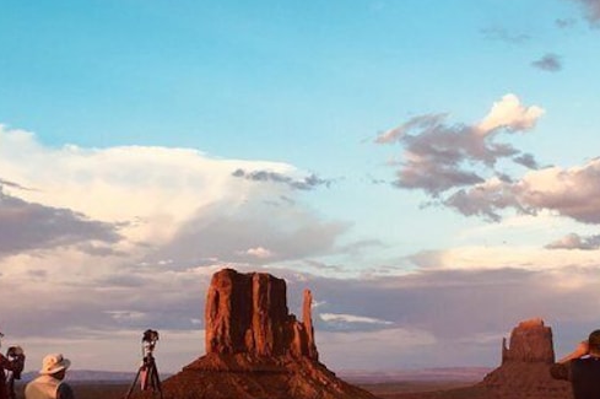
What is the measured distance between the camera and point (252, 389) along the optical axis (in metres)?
76.1

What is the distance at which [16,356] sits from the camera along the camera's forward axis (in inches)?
435

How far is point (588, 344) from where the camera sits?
7.88 metres

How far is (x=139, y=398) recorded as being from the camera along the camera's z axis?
74178mm

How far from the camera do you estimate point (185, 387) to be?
73.3m

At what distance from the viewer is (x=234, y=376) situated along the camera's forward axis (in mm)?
78496

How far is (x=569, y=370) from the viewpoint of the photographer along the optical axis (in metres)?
7.81
